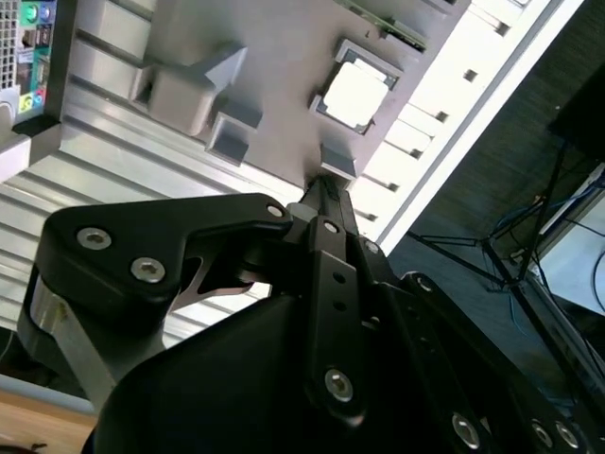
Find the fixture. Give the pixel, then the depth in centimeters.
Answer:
(274, 57), 30.9 centimeters

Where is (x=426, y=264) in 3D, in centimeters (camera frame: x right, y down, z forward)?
(48.7, 15.6, 145.3)

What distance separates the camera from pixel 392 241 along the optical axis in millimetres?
406

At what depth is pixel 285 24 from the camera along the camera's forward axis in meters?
0.296

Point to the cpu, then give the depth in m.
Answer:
[354, 95], 0.308 m

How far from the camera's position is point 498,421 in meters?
0.085

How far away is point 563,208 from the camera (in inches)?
40.55

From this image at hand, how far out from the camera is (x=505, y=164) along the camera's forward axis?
1230mm

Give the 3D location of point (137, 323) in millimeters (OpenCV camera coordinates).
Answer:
(-32, 19, 73)

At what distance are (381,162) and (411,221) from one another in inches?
3.01

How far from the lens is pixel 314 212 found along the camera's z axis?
14.0cm

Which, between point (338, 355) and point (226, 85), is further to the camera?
point (226, 85)

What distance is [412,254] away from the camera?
1434 millimetres

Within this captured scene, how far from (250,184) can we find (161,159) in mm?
90

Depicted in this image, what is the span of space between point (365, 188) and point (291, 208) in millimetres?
252

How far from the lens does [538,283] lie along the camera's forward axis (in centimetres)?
107.3

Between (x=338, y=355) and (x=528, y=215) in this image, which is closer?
(x=338, y=355)

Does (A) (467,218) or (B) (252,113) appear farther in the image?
(A) (467,218)

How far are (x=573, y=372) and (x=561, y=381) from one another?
4.124 ft
